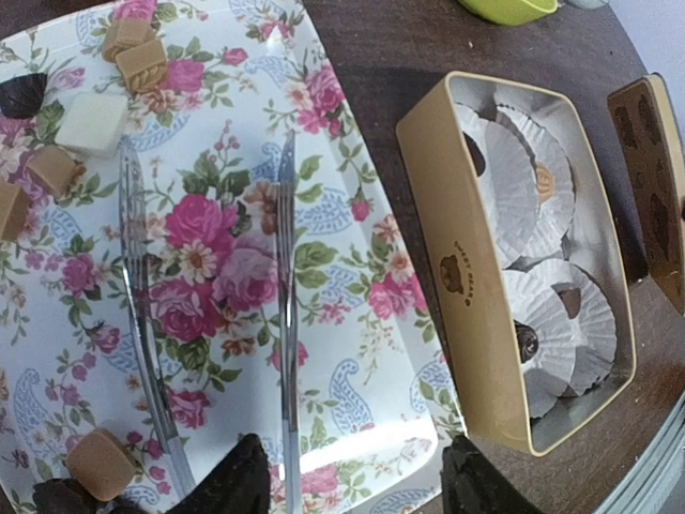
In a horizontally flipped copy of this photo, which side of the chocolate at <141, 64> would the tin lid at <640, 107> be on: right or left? left
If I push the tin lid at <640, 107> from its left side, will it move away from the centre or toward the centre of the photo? away from the centre
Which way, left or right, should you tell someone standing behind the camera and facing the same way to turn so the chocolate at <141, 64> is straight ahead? left
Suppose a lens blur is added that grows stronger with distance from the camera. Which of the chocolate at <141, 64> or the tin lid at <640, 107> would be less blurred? the chocolate
